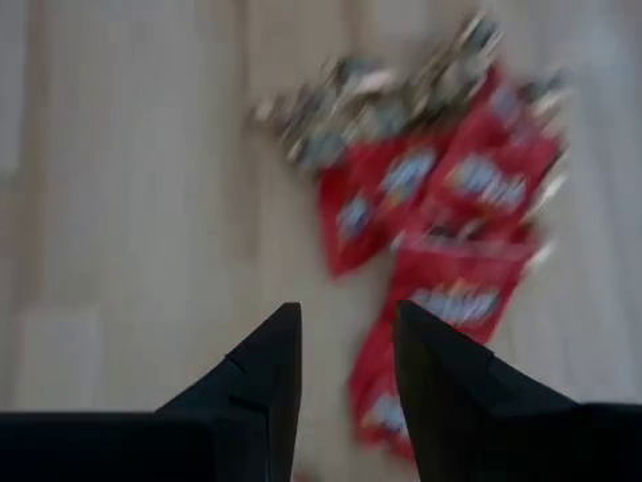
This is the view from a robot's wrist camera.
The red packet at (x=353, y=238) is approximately 3.4 centimeters in width.
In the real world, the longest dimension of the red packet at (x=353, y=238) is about 6.0 centimeters.
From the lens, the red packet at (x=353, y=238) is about 26.1 centimeters away.
